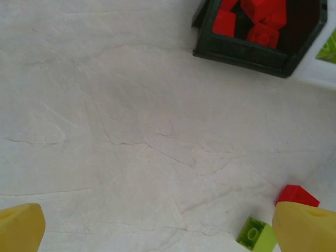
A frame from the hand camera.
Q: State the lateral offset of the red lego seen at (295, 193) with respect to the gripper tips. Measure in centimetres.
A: 15.4 centimetres right
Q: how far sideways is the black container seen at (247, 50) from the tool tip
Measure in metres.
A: 0.100 metres right
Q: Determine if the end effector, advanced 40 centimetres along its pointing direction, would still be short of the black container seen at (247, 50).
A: no
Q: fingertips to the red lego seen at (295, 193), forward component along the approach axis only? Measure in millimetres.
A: 125 millimetres
